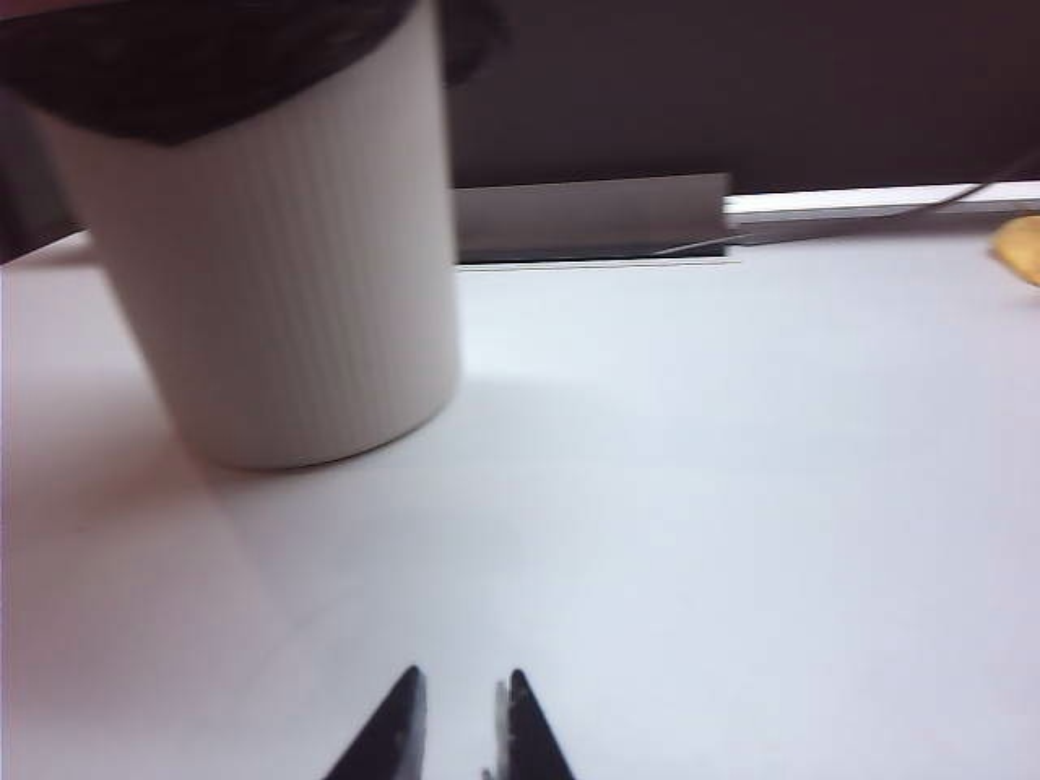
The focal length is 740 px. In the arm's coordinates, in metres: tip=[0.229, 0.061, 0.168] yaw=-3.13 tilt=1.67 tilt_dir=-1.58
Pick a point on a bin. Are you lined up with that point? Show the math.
Bin: pixel (285, 277)
Going straight down, the gripper lands: below the picture
Error right in the picture ≈ -0.125 m
Error up in the picture ≈ 0.288 m
Picture right, in the arm's axes = (cos(yaw), sin(yaw)) = (cos(-3.13), sin(-3.13)) = (-1.000, -0.012)
Picture up, in the arm's axes = (-sin(yaw), cos(yaw)) = (0.012, -1.000)
Move = error right * picture right + error up * picture up = -0.125 * (-1.000, -0.012) + 0.288 * (0.012, -1.000) = (0.128, -0.286) m
New position = tip + move = (0.229, 0.061) + (0.128, -0.286) = (0.357, -0.225) m
Distance to move = sqrt(0.128^2 + (-0.286)^2) = 0.313 m
Lined up (within 0.02 m)? 0.313 >= 0.02, so no
